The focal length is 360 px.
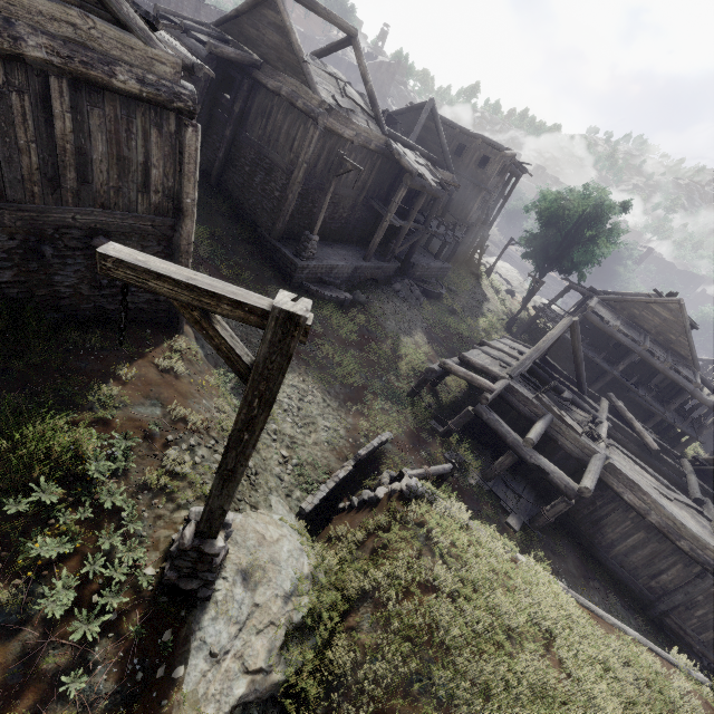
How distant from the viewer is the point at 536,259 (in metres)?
38.6

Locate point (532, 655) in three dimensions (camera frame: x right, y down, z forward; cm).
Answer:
(291, 495, 592)

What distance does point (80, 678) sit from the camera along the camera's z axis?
377 cm

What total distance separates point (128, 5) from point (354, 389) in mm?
11764

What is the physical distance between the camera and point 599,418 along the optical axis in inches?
698

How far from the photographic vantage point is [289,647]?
17.1 ft

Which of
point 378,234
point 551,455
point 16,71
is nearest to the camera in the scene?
point 16,71

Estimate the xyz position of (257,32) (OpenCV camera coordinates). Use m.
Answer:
(-4.45, -14.43, 15.90)

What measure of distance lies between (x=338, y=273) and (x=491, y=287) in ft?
82.2

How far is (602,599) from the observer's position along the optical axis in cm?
1280

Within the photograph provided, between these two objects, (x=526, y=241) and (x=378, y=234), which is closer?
(x=378, y=234)

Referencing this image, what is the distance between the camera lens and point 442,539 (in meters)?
6.91

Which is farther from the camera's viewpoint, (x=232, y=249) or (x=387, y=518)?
(x=232, y=249)

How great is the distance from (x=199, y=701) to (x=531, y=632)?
5.33 metres

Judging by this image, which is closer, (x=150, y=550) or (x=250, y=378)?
(x=250, y=378)

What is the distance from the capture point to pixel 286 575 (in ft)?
19.5

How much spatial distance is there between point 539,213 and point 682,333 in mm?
16671

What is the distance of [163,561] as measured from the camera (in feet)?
17.2

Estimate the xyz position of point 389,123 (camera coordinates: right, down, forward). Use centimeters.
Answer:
(232, -1650, 2520)

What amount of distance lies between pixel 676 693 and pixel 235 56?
23980 mm

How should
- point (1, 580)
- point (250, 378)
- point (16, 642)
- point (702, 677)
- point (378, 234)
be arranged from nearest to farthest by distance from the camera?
point (250, 378) → point (16, 642) → point (1, 580) → point (702, 677) → point (378, 234)

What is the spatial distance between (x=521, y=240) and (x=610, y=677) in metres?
37.8

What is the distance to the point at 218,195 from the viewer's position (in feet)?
58.4
